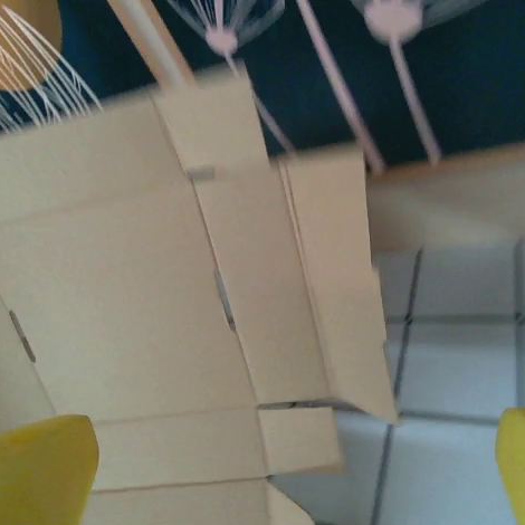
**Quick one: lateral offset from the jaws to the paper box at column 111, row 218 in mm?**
left by 104 mm

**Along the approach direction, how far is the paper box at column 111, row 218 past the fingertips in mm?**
around 176 mm

